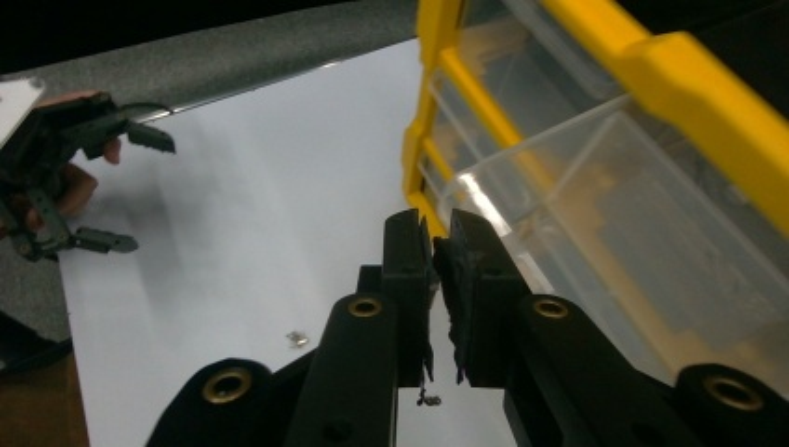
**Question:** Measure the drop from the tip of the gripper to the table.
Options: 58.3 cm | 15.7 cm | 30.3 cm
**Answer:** 30.3 cm

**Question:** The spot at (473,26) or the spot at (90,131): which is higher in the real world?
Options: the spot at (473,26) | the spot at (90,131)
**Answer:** the spot at (473,26)

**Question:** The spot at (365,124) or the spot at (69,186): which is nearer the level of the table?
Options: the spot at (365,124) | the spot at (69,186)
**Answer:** the spot at (365,124)

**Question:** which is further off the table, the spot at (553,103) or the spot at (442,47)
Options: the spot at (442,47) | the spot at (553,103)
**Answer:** the spot at (553,103)

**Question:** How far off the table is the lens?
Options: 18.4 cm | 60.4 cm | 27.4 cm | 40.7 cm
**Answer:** 40.7 cm

